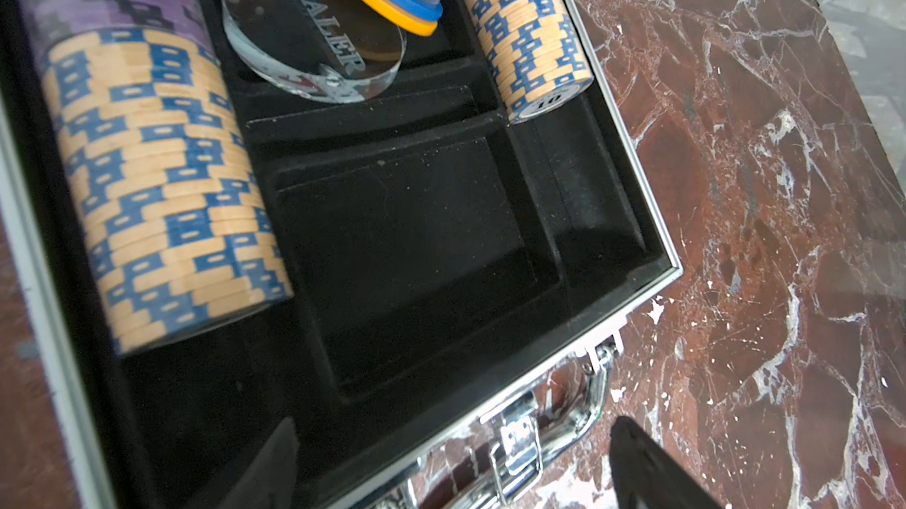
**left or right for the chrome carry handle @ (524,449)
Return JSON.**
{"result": "right"}

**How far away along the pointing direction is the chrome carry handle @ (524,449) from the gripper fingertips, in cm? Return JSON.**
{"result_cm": 2.6}

